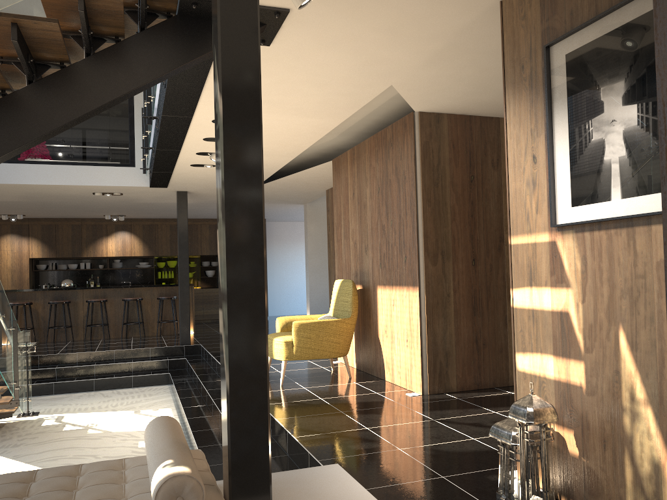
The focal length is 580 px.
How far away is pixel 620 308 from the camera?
8.24ft

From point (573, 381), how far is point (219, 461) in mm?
3108

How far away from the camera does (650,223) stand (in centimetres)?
236

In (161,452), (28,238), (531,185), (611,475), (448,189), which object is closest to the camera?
(161,452)

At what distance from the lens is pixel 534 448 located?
261cm

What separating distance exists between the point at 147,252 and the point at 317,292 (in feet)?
16.1

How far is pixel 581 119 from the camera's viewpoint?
105 inches

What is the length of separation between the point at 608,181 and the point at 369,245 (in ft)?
13.5

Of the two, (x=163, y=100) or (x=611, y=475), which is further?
(x=163, y=100)

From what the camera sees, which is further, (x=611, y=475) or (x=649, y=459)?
(x=611, y=475)

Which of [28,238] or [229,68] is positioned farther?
[28,238]

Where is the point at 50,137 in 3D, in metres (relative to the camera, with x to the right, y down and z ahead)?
(-1.54, -0.66, 3.14)

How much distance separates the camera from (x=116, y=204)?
11.8 metres

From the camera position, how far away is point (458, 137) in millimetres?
5644

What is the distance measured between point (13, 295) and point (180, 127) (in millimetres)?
7257

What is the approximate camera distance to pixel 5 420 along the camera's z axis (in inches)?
285

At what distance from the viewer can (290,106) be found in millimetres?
5223

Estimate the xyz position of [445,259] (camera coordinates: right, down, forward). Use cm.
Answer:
(107, 1, 555)

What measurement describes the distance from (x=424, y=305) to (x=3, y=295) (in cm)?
462

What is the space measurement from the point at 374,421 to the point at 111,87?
119 inches

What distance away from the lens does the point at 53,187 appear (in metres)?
9.39

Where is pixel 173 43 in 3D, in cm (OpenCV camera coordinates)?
(-91, -122, 328)

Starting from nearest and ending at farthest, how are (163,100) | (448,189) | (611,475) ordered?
1. (611,475)
2. (163,100)
3. (448,189)
